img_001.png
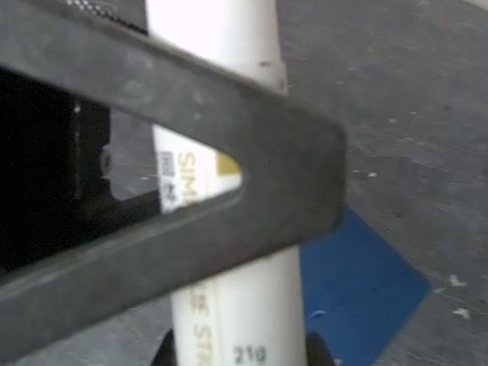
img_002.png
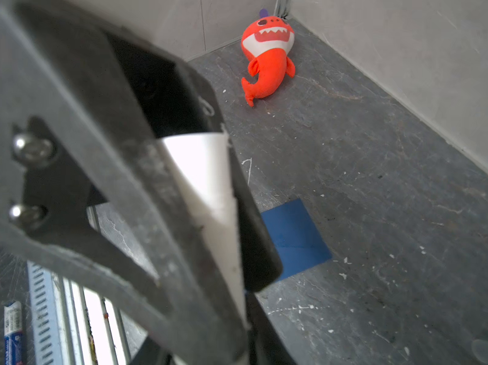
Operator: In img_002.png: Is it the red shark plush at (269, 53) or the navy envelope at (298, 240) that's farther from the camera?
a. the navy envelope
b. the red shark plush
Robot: b
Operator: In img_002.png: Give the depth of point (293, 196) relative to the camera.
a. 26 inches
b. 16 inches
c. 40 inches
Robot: b
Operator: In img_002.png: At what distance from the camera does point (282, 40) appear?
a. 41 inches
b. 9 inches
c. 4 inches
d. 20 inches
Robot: d
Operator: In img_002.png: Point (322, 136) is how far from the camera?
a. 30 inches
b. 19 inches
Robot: b
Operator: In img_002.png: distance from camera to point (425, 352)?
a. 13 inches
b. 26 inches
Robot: a
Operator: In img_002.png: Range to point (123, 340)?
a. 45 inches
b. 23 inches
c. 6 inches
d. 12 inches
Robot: d
